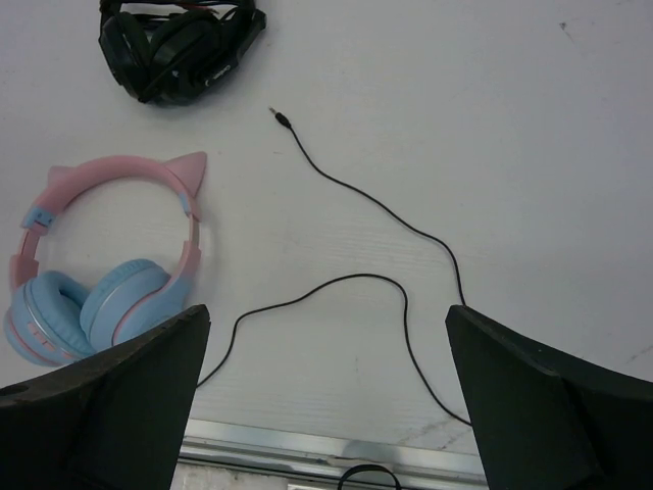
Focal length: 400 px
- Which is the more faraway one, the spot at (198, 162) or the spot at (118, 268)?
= spot at (198, 162)
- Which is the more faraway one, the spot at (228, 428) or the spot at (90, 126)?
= spot at (90, 126)
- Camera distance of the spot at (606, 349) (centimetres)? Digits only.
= 36.9
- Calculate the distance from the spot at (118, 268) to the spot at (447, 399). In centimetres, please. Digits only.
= 31.6
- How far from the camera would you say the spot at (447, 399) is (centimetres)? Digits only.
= 37.0
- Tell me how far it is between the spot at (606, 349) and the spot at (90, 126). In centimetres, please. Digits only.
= 57.4
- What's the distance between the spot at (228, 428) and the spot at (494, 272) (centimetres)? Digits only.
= 29.4
